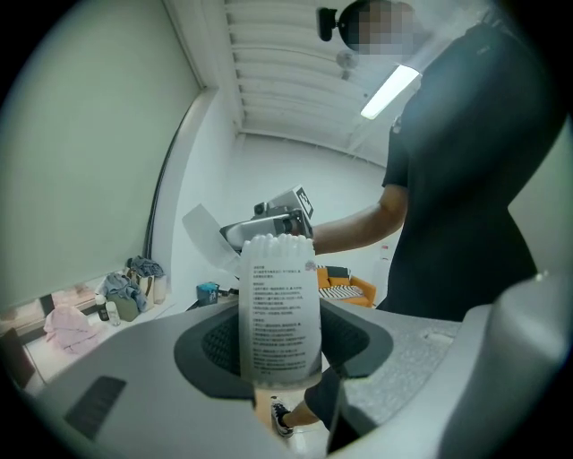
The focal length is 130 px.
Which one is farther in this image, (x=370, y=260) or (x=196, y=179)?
(x=370, y=260)

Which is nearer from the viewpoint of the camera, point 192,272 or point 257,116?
point 192,272

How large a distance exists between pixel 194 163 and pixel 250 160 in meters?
1.15

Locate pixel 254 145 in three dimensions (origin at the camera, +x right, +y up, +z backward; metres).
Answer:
(-0.543, 1.467, -2.096)

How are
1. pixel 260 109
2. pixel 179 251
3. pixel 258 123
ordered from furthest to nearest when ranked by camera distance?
pixel 258 123, pixel 260 109, pixel 179 251

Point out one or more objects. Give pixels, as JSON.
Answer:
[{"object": "cotton swab container", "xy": [279, 314]}, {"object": "raised lid", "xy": [204, 237]}]

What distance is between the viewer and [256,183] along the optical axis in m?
2.09

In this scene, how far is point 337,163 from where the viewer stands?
2.25 meters

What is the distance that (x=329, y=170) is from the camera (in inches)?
87.93

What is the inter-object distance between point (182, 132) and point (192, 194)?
0.65 m

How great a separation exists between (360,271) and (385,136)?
242.9cm

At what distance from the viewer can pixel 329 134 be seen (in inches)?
82.12

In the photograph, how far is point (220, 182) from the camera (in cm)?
177.7

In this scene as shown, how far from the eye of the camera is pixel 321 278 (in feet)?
6.31

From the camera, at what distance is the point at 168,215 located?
0.95 m

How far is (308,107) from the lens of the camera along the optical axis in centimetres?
156.0

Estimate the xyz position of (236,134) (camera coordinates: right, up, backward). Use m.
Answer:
(-0.856, 1.656, -1.990)

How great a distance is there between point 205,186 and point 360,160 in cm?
270.4
